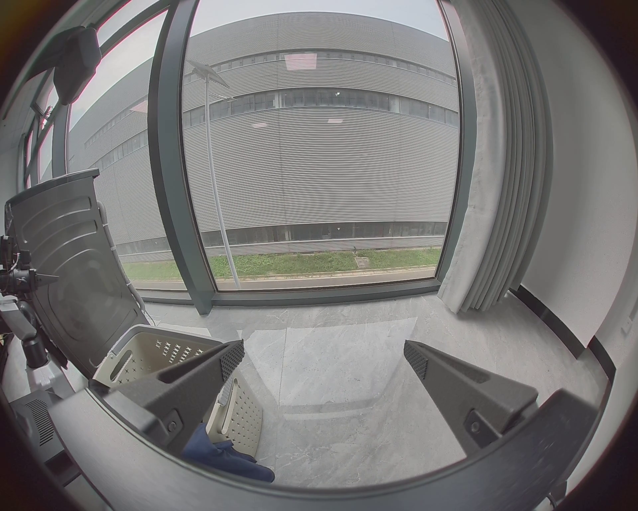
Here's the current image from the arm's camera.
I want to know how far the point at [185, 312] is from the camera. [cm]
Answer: 86.4
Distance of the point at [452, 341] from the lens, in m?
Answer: 0.638
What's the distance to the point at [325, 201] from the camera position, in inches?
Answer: 31.3
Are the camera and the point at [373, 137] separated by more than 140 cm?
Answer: no
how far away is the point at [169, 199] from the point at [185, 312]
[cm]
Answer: 67.1
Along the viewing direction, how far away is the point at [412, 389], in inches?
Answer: 19.2
